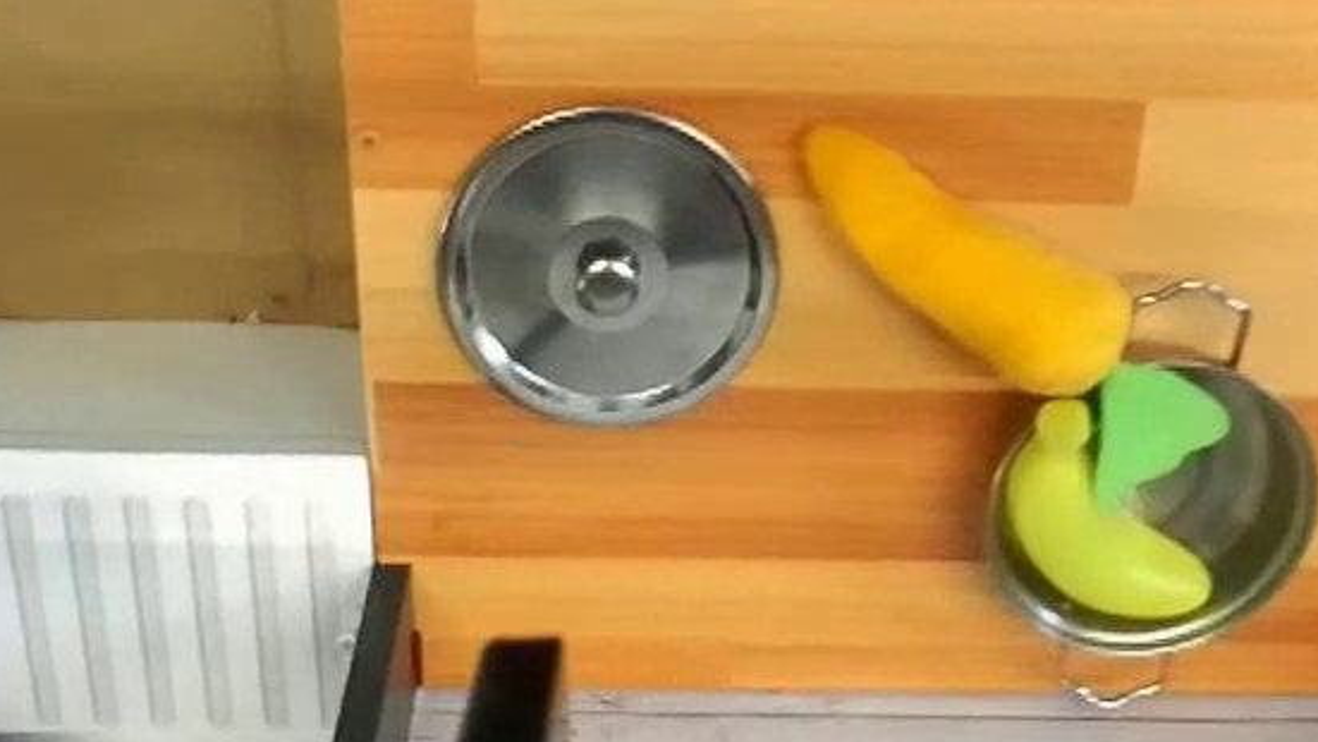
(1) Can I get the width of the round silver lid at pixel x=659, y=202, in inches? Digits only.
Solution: 3.8
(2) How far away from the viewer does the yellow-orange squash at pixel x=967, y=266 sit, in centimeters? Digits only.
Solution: 46.6
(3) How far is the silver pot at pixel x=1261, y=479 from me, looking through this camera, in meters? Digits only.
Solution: 0.519
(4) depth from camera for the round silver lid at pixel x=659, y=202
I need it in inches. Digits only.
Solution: 19.3
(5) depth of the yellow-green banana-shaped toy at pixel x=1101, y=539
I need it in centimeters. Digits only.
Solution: 50.8
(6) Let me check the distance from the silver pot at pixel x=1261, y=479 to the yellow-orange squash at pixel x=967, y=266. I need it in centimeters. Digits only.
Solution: 12.1
